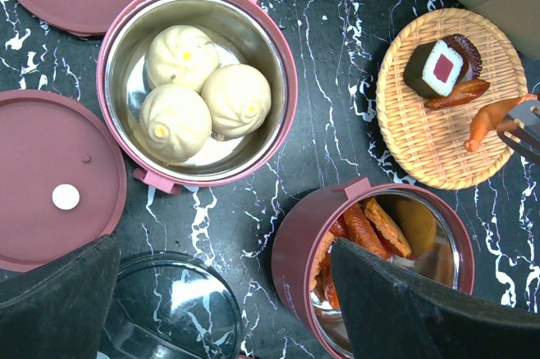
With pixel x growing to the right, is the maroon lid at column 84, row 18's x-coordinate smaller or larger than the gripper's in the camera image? Smaller.
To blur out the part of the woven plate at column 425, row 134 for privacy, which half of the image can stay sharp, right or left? Left.
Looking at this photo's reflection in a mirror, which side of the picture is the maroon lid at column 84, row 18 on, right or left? Right.
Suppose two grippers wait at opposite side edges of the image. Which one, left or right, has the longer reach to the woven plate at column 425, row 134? Left.
